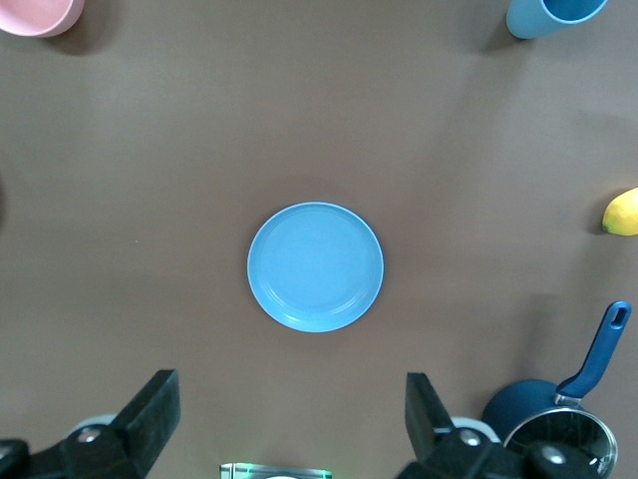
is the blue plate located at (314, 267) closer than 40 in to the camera yes
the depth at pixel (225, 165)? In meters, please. 0.554 m from the camera.
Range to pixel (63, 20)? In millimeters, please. The depth is 467 mm.
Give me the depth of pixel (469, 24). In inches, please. The depth is 20.0 in.
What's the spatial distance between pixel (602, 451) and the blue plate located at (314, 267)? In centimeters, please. Estimated: 49.6 cm.
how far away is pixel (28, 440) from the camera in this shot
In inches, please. Looks like 26.1 in.
